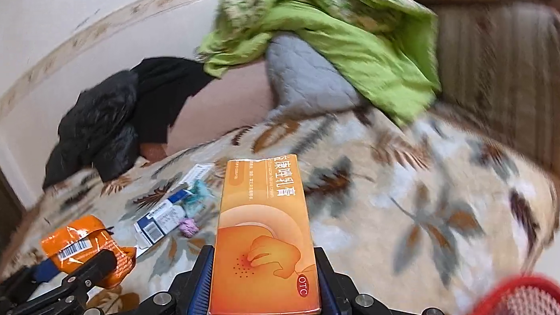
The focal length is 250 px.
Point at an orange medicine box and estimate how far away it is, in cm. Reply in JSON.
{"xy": [264, 266], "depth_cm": 10.5}
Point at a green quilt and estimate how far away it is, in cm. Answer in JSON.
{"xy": [377, 36], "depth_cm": 57.5}
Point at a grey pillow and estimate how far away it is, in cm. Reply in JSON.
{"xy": [308, 86], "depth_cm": 59.8}
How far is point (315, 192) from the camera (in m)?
0.38
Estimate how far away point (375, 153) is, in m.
0.43
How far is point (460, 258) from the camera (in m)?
0.21
